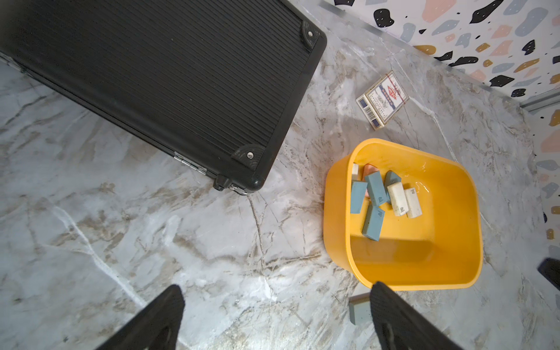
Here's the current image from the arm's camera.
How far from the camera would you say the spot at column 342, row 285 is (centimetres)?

27.1 centimetres.

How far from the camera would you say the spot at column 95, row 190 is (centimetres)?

19.1 centimetres.

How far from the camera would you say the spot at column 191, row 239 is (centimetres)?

21.4 centimetres.

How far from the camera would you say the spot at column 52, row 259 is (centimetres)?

17.4 centimetres.

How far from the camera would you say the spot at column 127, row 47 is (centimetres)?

16.4 centimetres.

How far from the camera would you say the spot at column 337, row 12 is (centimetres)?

34.6 centimetres.

